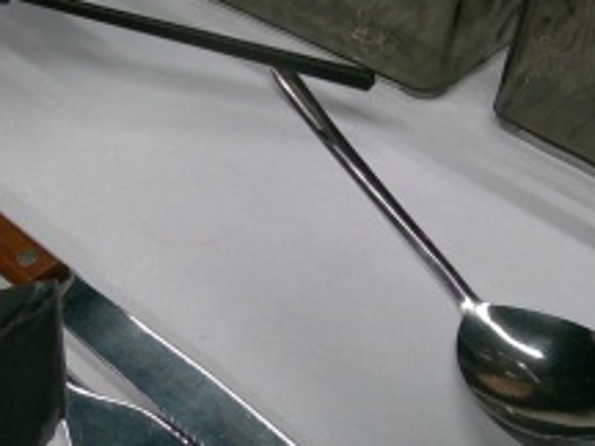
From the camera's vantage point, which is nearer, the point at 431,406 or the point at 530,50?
the point at 431,406

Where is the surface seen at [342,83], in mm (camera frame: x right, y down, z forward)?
(17, -53, 233)

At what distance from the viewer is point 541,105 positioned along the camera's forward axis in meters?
0.204

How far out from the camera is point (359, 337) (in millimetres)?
159

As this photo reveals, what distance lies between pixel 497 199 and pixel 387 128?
0.051m

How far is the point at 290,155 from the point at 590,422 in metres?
0.126

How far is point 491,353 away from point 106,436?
0.315 ft

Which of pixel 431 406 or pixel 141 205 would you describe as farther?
pixel 141 205

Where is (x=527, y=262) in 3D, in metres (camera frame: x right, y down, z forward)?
(0.067, 0.012, 0.176)

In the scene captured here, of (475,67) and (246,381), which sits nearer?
(246,381)

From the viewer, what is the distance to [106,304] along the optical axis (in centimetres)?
16.5

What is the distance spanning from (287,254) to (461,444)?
0.073 m

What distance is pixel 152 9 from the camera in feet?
0.967

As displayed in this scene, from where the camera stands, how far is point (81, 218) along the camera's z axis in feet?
0.635

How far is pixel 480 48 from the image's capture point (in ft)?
0.788

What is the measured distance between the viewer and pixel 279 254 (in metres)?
0.180

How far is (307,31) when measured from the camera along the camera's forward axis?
260 mm

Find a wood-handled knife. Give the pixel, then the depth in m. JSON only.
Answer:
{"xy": [161, 381], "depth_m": 0.149}

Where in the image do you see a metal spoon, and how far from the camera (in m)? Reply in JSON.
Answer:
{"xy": [533, 375], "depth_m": 0.140}
